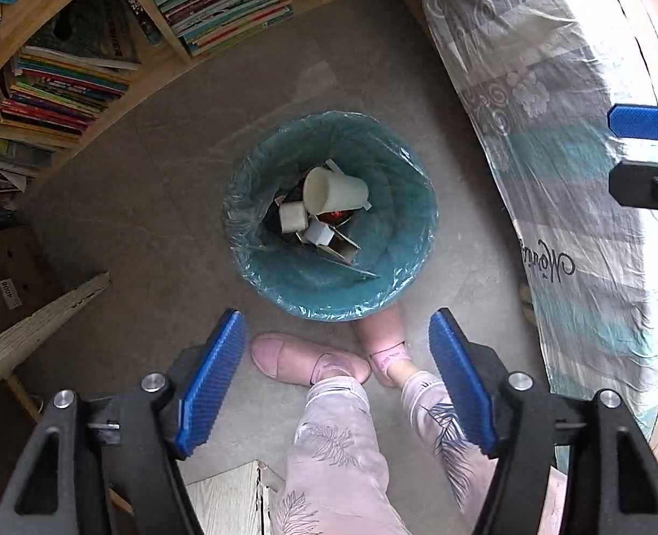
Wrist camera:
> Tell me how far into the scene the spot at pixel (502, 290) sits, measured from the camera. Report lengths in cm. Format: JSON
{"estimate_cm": 73.3}
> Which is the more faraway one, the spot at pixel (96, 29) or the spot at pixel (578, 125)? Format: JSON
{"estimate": "spot at pixel (96, 29)"}
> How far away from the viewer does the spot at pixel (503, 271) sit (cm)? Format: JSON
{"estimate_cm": 72.3}
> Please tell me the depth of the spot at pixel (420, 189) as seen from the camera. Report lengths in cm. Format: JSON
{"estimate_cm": 38.9}
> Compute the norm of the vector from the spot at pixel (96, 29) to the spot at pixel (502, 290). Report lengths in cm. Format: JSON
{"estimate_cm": 103.4}
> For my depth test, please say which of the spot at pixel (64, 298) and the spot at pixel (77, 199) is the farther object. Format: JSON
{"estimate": "spot at pixel (77, 199)"}
